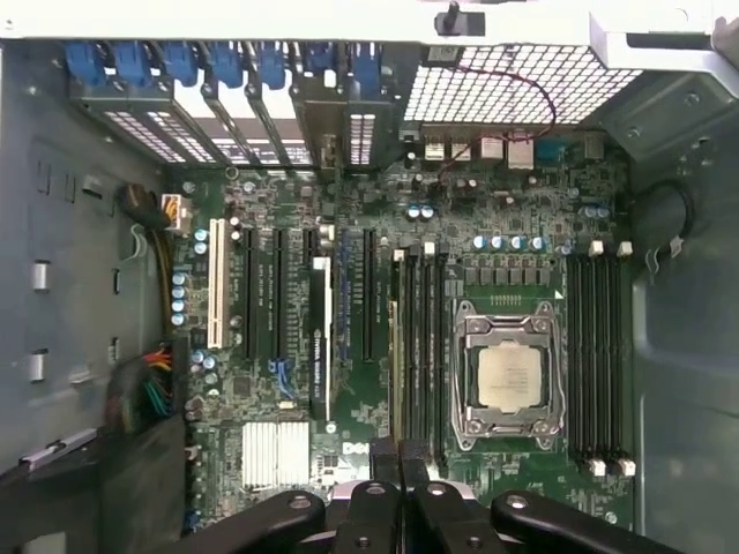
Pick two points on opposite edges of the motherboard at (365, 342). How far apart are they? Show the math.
Real size ~ 29.9 cm
Edge pixels: (192, 345), (624, 338)
Size in the image = sqrt((624 - 192)**2 + (345 - 338)**2) = 432 px
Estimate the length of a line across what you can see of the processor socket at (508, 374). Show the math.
Real size ~ 8.2 cm
Edge pixels: (508, 315), (508, 435)
Size in the image = 435 - 315 = 120 px
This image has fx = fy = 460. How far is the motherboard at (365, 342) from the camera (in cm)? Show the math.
Distance from the camera = focal length * real size / size in the image = 460 * 29.9 / 432 = 31.8 cm
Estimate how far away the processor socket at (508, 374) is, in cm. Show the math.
Distance from the camera = focal length * real size / size in the image = 460 * 8.2 / 120 = 31.4 cm
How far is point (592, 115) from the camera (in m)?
0.275
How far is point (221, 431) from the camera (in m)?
0.312
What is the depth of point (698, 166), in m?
0.261
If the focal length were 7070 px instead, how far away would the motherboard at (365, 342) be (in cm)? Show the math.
Distance from the camera = focal length * real size / size in the image = 7070 * 29.9 / 432 = 489.3 cm
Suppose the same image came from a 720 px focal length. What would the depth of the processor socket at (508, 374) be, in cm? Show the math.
Distance from the camera = focal length * real size / size in the image = 720 * 8.2 / 120 = 49.2 cm
